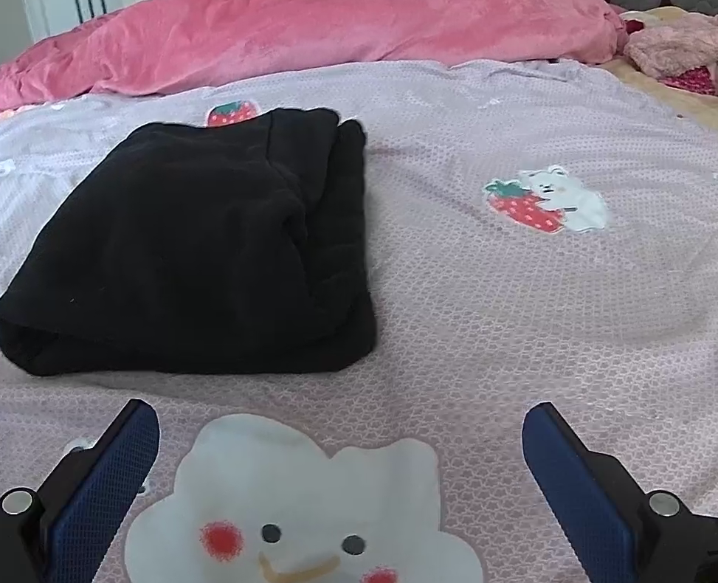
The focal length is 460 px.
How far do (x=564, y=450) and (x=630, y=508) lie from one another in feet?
0.07

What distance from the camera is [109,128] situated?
1.549ft

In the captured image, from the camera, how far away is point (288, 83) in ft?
1.65

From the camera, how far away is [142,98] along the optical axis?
54.1 cm

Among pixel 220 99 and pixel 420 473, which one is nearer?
pixel 420 473

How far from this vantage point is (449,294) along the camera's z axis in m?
0.23

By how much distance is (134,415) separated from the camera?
9.6cm

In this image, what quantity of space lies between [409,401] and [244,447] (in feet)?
0.23

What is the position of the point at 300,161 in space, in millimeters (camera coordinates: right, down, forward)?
(-36, -80, 272)

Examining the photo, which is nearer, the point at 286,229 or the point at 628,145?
the point at 286,229

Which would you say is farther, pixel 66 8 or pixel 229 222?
pixel 66 8

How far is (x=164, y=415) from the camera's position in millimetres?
179

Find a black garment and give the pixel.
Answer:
[204, 246]

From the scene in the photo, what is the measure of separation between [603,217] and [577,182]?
49 millimetres

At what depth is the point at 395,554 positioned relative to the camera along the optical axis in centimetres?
13.5

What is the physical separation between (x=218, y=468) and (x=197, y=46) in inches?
22.04

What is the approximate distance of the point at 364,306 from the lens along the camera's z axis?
208mm

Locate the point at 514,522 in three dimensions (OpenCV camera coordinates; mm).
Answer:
(57, 84, 142)
